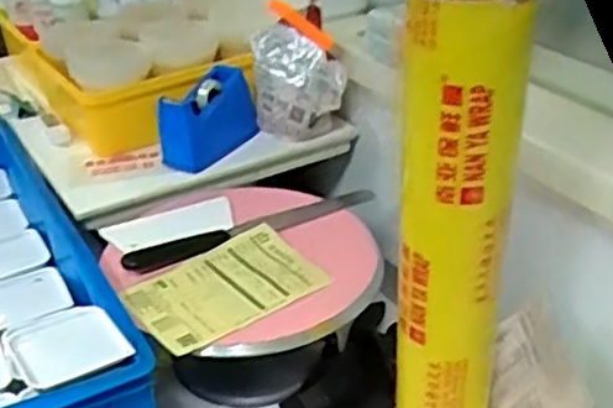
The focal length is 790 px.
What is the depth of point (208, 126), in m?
0.970
